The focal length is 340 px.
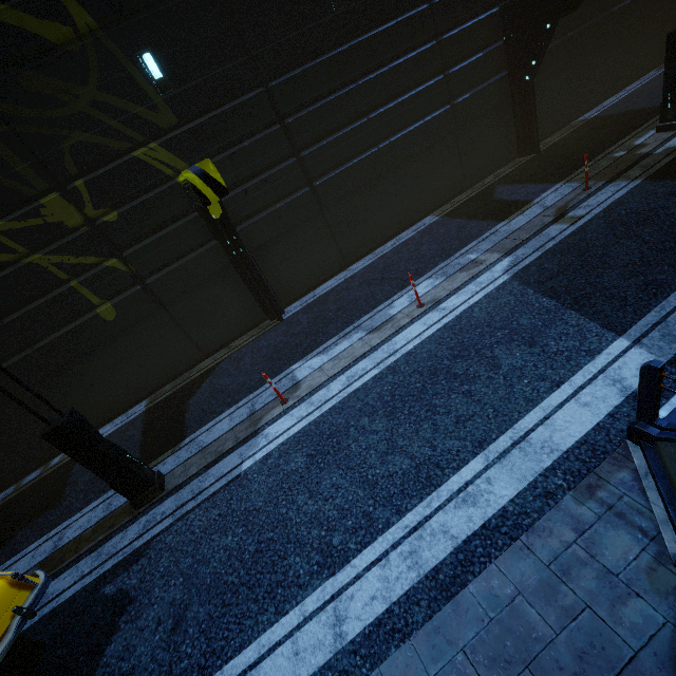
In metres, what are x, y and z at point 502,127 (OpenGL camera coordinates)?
(6.48, 8.31, -13.34)

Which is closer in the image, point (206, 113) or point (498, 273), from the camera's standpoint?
point (498, 273)

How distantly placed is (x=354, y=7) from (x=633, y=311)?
11.0 m

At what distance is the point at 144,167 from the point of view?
8914 mm

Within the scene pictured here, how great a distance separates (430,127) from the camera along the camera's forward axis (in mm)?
11859

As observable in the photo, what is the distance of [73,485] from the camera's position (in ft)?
29.2

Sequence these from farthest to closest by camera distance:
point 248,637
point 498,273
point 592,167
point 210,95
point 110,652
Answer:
point 592,167
point 210,95
point 498,273
point 110,652
point 248,637

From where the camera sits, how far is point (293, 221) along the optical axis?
36.2 ft

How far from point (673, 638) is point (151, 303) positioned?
11736 mm

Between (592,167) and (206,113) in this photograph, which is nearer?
(206,113)

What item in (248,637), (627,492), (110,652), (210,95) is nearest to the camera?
(627,492)

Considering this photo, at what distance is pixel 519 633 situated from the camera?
3.38 m

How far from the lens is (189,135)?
9078mm

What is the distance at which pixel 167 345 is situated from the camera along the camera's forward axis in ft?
36.0

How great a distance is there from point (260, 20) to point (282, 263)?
645 cm

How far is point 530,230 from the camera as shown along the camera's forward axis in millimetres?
9109

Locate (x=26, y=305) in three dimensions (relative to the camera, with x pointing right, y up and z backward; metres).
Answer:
(-8.36, 0.87, -9.09)

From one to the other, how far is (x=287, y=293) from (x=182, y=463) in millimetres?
6446

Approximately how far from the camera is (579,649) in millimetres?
3139

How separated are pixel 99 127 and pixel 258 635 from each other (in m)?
11.1

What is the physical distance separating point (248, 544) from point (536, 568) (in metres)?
4.06

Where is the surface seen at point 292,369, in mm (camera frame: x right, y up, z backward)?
(-1199, -813, -8820)

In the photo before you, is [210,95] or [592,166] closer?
[210,95]
